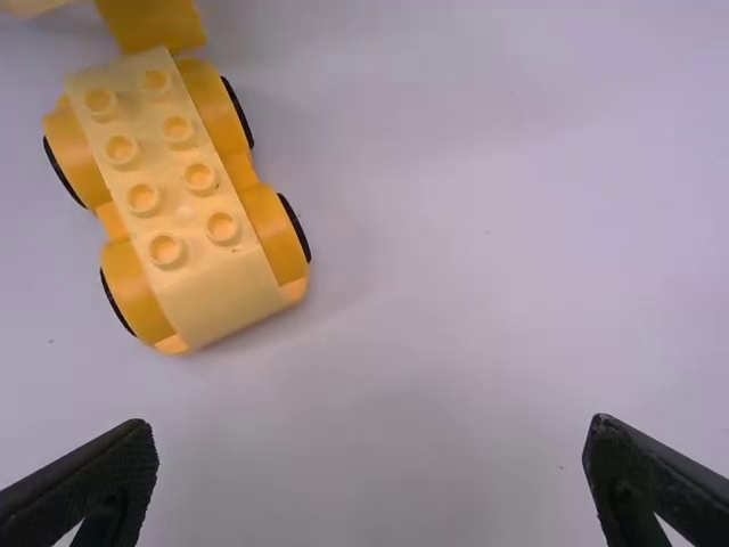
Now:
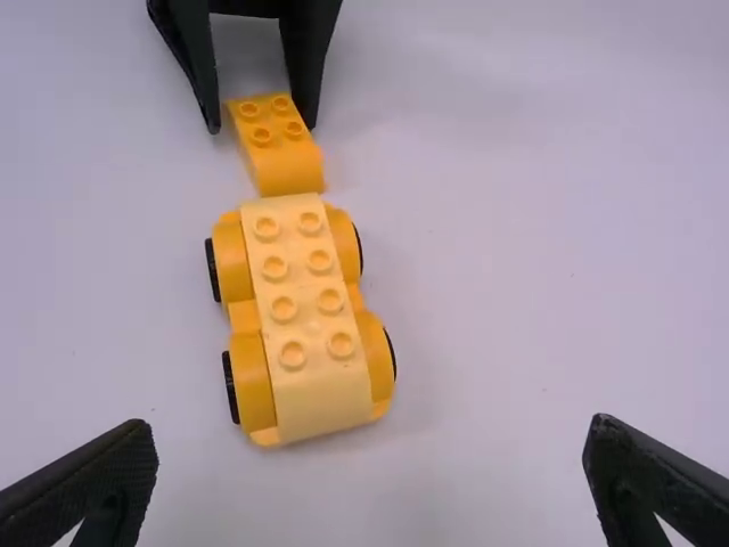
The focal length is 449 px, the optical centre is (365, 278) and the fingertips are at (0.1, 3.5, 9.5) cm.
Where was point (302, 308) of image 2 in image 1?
[165, 193]
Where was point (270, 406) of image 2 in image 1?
[162, 313]
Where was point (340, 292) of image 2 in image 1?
[210, 165]
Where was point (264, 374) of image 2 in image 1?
[145, 280]
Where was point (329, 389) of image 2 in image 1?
[222, 280]
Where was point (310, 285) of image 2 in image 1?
[171, 163]
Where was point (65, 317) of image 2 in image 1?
out of view
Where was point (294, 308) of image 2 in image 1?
[156, 195]
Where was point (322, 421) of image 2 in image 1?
[227, 316]
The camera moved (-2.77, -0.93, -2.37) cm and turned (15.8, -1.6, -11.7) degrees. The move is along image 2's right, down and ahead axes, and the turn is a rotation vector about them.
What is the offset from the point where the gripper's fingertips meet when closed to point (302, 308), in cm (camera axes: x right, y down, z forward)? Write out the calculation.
Same point in image 1: (165, 193)
Lens distortion: small
Without the rotation = (165, 193) rotated by (-15.8, 1.6, 11.7) degrees = (193, 281)
Shift in x = 193 - 302 = -109 px
Pixels from centre = 193 - 365 = -172 px
Depth = (focal length * move right - pixels from centre * move ahead) / shift = (449 * (-2.77) - (-172) * (-2.37)) / (-109) = (-1243.73 - 407.64) / (-109) = -1651.37 / (-109) = 15.2 cm
Right of the camera = (x - centre x) * depth / focal length = (302 - 365) * 15.2 / 449 = -2.1 cm
Down from the camera = (y - centre y) * depth / focal length = (308 - 278) * 15.2 / 449 = 1.0 cm
Offset = (right, down, depth) - fingertips = (-2.1, 1.0, 15.2) - (0.1, 3.5, 9.5) = (-2.2, -2.5, 5.7) cm
Would closing now pinch that exact spot? no
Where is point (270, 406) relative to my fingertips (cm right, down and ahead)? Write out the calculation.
Same point in image 1: (162, 313)
Lens distortion: small
Without the rotation = (162, 313) rotated by (-15.8, 1.6, 11.7) degrees = (152, 398)
Shift in x = 152 - 270 = -118 px
Pixels from centre = 152 - 365 = -213 px
Depth = (focal length * move right - pixels from centre * move ahead) / shift = (449 * (-2.77) - (-213) * (-2.37)) / (-118) = (-1243.73 - 504.81) / (-118) = -1748.54 / (-118) = 14.8 cm
Right of the camera = (x - centre x) * depth / focal length = (270 - 365) * 14.8 / 449 = -3.1 cm
Down from the camera = (y - centre y) * depth / focal length = (406 - 278) * 14.8 / 449 = 4.2 cm
Offset = (right, down, depth) - fingertips = (-3.1, 4.2, 14.8) - (0.1, 3.5, 9.5) = (-3.2, 0.7, 5.3) cm
Would closing now pinch that exact spot? no
